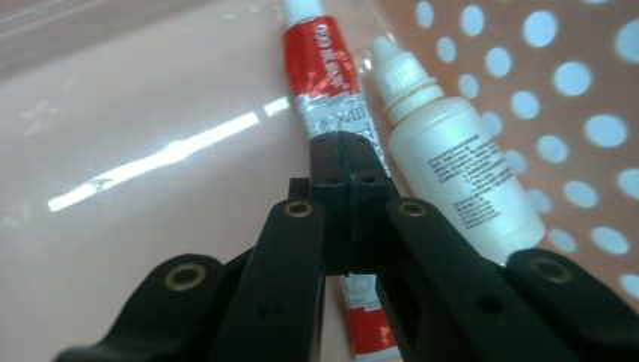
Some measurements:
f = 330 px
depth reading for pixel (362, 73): 130 mm.
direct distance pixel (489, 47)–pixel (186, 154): 106 mm.
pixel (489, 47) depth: 97 mm.
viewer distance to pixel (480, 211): 98 mm.
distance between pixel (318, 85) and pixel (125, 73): 73 mm.
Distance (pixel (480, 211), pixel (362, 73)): 69 mm.
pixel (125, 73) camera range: 121 mm.
